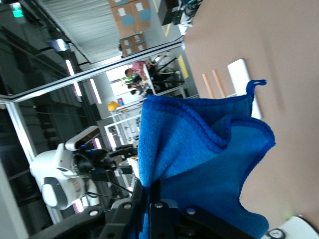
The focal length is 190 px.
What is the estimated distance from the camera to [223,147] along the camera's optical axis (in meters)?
0.134

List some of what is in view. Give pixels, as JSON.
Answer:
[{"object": "cloth", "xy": [204, 164]}]

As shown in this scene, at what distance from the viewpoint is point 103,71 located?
1214mm

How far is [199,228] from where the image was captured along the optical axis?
9.8 centimetres

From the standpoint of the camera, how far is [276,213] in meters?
0.844

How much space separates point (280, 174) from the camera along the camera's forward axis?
2.376ft

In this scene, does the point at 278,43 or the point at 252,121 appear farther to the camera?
the point at 278,43

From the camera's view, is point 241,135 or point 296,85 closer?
point 241,135

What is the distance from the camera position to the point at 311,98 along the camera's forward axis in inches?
19.41

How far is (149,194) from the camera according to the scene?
0.135 m

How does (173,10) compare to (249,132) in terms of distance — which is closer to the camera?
(249,132)

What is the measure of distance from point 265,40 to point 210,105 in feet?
1.813

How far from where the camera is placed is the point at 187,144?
13.8cm

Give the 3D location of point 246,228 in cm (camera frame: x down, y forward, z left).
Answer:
(9.0, 15.8, -7.1)

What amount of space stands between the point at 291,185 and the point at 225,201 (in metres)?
0.687

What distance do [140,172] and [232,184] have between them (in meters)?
0.085

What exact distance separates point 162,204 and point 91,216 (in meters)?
0.042

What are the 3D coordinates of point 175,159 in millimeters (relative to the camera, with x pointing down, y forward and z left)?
(29, 142, -11)
